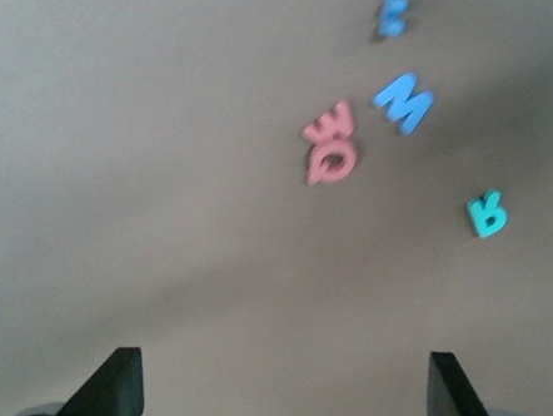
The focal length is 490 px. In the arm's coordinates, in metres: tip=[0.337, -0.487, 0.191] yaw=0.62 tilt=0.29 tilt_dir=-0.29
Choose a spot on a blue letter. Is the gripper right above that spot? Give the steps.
Blue letter: at (397, 93)
Where the gripper would land: (252, 193)
Gap right in the image ≈ 0.105 m
Gap up in the image ≈ 0.069 m
Image right, in the arm's axes = (cos(yaw), sin(yaw)) = (cos(0.62), sin(0.62)) = (0.814, 0.581)
Image up, in the arm's axes = (-sin(yaw), cos(yaw)) = (-0.581, 0.814)
Move = gap right · image right + gap up · image up = 0.105 · (0.814, 0.581) + 0.069 · (-0.581, 0.814) = (0.045, 0.117) m
Target = tip + move = (0.337, -0.487) + (0.045, 0.117) = (0.382, -0.370) m
Length of the move = √(0.045² + 0.117²) = 0.125 m
Lined up (within 0.02 m)? 0.125 ≥ 0.02, so no
